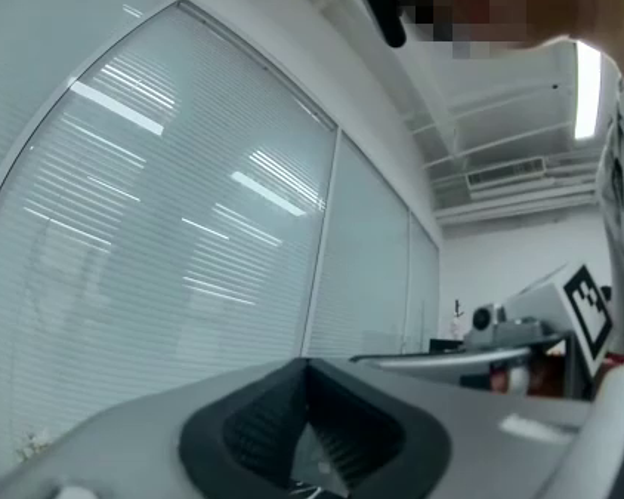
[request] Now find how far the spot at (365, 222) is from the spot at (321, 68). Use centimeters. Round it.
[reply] 104 centimeters
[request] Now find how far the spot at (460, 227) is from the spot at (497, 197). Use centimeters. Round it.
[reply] 65 centimeters
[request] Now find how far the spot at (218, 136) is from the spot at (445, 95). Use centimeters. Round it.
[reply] 219 centimeters
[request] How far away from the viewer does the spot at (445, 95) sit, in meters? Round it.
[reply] 1.73 meters
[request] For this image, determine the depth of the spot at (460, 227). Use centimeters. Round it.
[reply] 263 centimeters
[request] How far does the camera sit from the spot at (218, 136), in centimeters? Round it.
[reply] 71 centimeters
